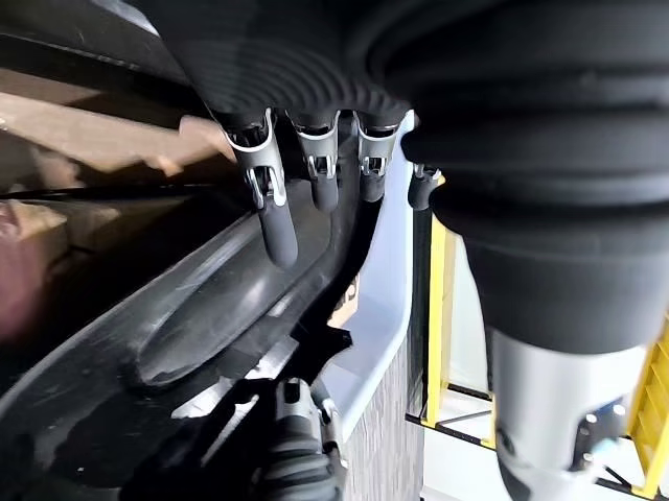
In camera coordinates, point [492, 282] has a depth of 6.3 centimeters.
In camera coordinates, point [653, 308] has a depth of 5.4 centimeters.
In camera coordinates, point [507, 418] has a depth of 7.4 centimeters.
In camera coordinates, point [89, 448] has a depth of 14.4 centimeters.
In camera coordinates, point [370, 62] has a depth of 6.1 centimeters.
